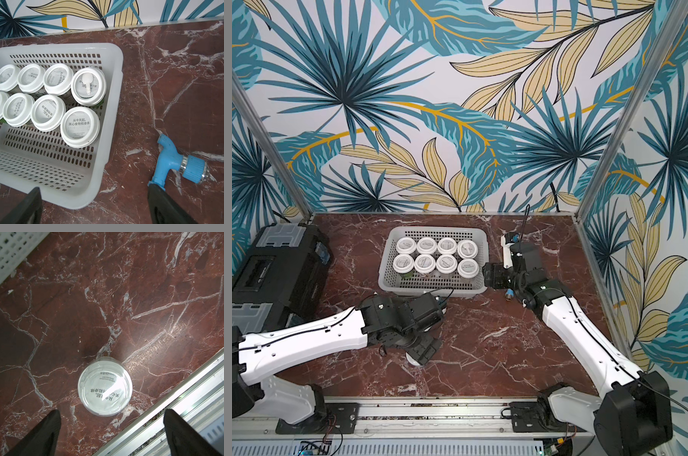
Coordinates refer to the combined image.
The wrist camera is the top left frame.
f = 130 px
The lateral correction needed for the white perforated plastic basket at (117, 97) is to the right.
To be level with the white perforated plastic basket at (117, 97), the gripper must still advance 0.138 m.
